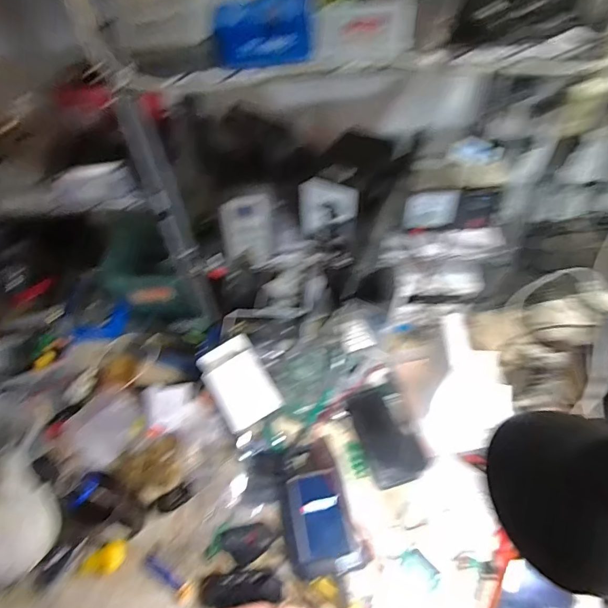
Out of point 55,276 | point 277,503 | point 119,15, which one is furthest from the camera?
point 55,276

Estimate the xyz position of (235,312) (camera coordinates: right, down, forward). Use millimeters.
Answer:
(-135, 19, 802)

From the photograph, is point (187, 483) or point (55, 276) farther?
point (55, 276)

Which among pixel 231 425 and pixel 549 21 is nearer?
pixel 549 21

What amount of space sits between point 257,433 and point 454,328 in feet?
1.178

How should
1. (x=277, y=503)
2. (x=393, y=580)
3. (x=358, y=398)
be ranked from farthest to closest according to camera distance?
(x=358, y=398) → (x=277, y=503) → (x=393, y=580)

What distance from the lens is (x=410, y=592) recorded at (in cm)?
54.7

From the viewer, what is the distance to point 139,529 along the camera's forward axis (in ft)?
1.988

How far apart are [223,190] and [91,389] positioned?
44.4 centimetres

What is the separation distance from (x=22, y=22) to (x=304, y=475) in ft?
2.741

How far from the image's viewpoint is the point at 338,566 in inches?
21.11

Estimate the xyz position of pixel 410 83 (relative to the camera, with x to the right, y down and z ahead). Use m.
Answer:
(0.189, -0.393, 0.765)

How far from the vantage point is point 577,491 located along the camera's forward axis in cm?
26.7

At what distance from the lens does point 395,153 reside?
653 mm

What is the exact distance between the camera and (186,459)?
2.165 feet

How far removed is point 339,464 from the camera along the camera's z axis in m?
0.662

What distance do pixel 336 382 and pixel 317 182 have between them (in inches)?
12.91

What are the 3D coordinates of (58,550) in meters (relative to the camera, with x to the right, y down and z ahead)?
(-0.357, 0.359, 0.564)

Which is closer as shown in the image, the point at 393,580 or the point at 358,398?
the point at 393,580

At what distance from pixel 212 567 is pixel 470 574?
36.2 cm

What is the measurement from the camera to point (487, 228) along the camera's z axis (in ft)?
2.352

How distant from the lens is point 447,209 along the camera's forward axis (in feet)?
2.208

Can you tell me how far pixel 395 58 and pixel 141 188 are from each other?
377 mm
